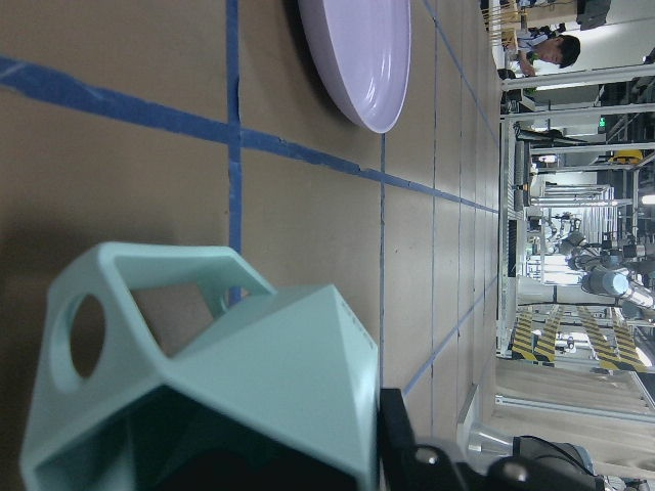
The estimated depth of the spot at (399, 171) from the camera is 20.1 inches.
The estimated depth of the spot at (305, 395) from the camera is 4.6 inches.
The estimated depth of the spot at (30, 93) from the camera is 5.5 inches.
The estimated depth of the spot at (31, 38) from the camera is 5.5 inches.
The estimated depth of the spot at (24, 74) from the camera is 5.4 inches.
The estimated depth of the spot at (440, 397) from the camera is 30.2 inches.
